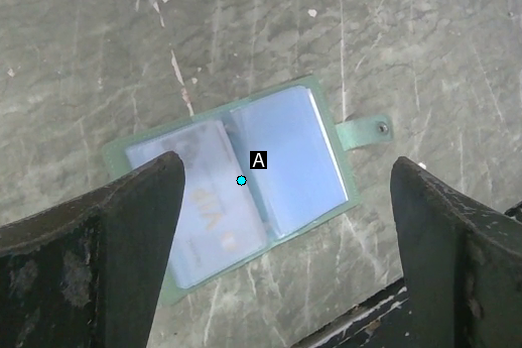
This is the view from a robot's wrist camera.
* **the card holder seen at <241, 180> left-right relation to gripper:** Left.
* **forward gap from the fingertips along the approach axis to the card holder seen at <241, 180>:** 3 in.
